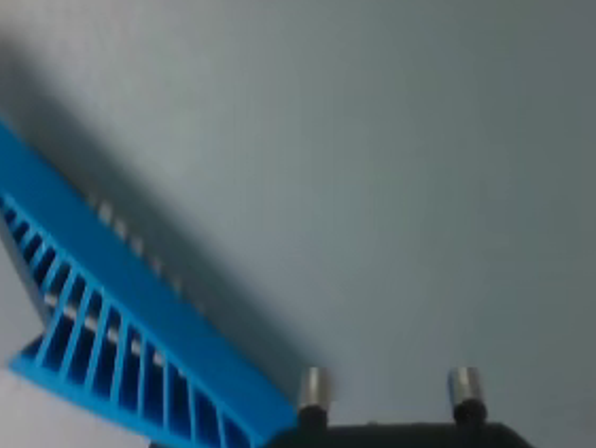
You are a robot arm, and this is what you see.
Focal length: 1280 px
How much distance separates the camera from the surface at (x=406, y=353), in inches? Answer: 13.7 inches
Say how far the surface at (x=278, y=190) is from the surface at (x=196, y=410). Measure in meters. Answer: 0.060 meters
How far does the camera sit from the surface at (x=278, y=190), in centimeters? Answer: 32.8 centimeters
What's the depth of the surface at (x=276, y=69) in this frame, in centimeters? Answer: 31.3 centimeters
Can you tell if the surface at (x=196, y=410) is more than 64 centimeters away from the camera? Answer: No
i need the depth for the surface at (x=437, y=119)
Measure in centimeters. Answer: 31.7 centimeters
